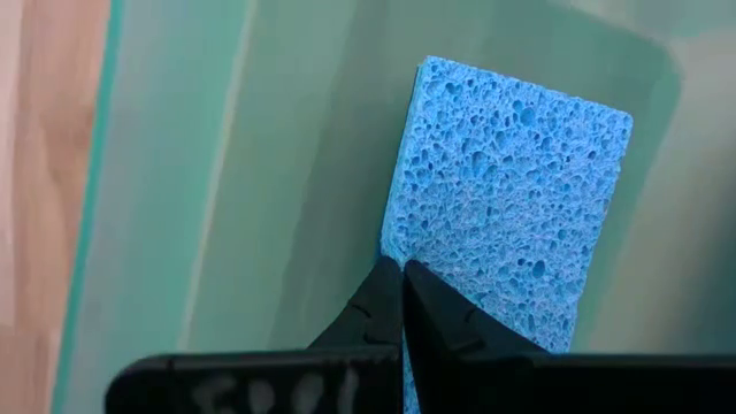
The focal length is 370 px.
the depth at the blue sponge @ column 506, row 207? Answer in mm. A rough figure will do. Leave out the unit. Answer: 105
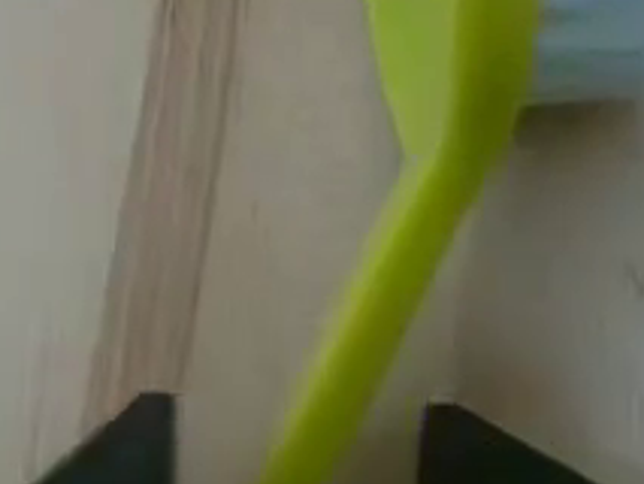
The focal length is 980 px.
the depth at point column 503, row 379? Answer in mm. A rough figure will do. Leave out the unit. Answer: 114
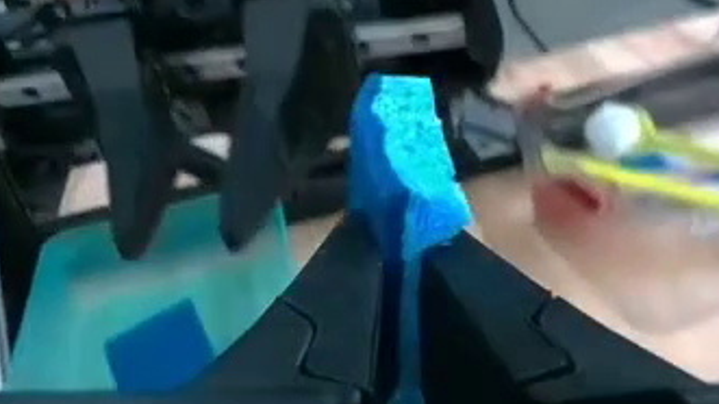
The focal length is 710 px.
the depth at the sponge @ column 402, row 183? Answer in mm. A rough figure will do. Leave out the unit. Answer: 93
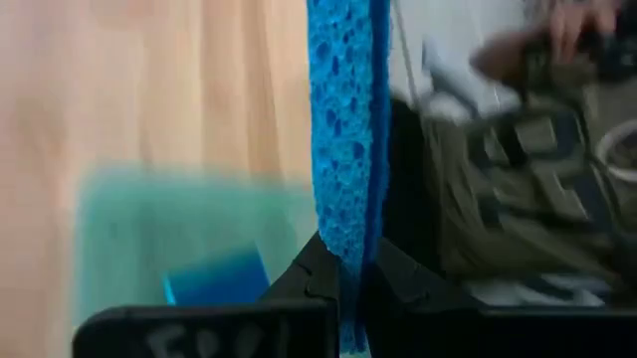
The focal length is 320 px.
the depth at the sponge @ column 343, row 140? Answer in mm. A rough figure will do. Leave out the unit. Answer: 71
